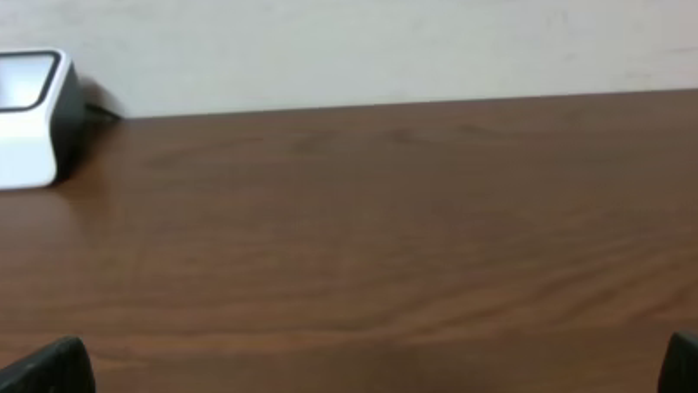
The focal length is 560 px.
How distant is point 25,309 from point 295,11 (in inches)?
13.98

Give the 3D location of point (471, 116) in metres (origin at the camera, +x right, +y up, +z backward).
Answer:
(0.128, 0.083, -0.576)

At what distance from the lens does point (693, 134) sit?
0.530 m

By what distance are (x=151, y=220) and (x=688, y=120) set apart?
0.521m

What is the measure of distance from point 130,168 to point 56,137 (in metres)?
0.065

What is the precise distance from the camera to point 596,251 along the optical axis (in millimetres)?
383

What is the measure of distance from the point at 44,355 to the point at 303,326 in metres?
0.255

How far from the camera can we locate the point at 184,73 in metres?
0.582

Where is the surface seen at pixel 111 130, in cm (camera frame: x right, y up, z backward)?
(-24.1, 6.7, -57.9)

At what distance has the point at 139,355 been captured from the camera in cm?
32.1

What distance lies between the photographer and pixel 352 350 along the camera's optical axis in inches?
12.49

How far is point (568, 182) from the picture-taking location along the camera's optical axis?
463 millimetres

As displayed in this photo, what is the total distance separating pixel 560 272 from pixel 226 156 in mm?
309

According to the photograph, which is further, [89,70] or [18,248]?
[89,70]

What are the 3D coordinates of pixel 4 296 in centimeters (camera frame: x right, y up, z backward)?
(-22.1, -6.4, -36.7)

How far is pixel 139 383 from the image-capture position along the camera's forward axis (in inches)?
11.98

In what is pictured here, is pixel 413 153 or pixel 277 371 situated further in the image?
pixel 413 153

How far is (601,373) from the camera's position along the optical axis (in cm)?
29.6

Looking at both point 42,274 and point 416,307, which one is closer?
point 416,307

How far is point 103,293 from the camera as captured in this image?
366mm

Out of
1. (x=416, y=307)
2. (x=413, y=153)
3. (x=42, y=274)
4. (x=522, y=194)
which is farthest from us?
(x=413, y=153)

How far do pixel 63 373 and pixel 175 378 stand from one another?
0.236 m

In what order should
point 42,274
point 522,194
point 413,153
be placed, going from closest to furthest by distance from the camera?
point 42,274 → point 522,194 → point 413,153
